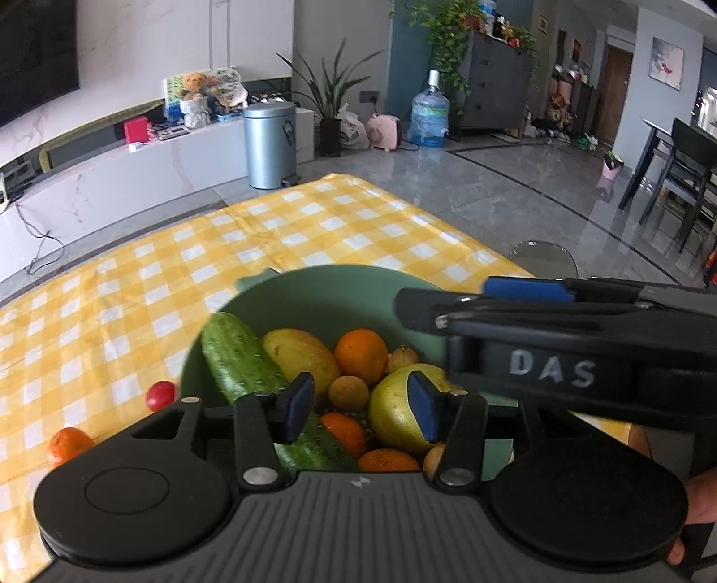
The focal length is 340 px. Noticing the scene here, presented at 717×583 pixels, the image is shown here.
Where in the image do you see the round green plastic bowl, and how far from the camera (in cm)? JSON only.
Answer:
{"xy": [313, 292], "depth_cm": 25.3}

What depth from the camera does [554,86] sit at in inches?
133.68

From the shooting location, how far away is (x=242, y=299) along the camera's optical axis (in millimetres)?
222

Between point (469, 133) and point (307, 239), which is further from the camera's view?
point (469, 133)

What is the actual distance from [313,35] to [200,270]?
1958mm

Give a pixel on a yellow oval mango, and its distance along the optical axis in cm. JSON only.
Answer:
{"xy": [300, 359], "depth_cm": 21.3}

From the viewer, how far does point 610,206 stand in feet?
6.115

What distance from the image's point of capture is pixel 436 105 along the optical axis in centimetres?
200.9

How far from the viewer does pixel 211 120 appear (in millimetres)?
1433

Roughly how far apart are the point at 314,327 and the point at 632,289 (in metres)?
0.216

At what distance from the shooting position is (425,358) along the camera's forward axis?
0.257 m

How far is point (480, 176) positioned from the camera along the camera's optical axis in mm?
1842

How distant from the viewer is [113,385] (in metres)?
0.239

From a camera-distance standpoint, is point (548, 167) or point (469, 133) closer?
point (548, 167)

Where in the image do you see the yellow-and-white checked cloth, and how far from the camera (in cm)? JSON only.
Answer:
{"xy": [134, 287], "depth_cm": 33.8}

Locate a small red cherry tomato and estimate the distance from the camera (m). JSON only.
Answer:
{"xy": [160, 395], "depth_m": 0.220}

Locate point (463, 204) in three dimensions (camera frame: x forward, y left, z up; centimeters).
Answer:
(151.1, -49.9, 45.5)

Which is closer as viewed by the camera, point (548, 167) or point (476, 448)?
point (476, 448)

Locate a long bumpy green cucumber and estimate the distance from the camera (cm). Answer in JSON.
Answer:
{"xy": [242, 363], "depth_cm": 17.4}

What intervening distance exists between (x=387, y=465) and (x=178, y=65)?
6.211 ft

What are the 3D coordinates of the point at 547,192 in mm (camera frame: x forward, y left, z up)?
(1824, -1203, 687)

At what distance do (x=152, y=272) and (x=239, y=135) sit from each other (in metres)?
1.386

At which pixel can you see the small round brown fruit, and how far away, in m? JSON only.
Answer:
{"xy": [348, 393], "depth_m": 0.213}
